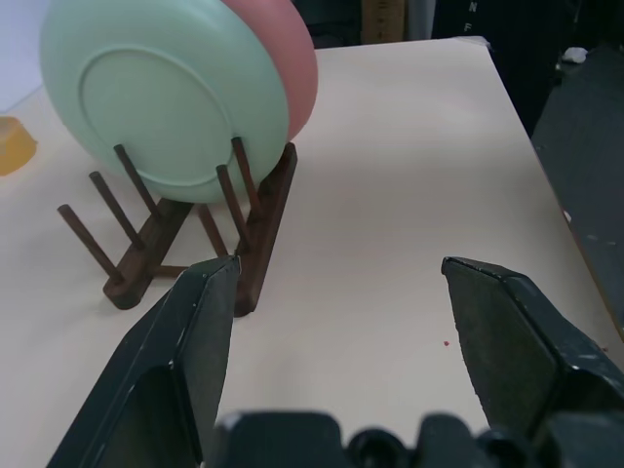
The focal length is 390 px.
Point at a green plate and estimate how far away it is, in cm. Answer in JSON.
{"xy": [166, 78], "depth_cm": 24.1}
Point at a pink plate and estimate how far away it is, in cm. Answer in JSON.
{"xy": [276, 21], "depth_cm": 24.2}
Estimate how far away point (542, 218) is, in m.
0.30
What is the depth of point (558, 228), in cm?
29.1
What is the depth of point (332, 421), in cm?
5.2
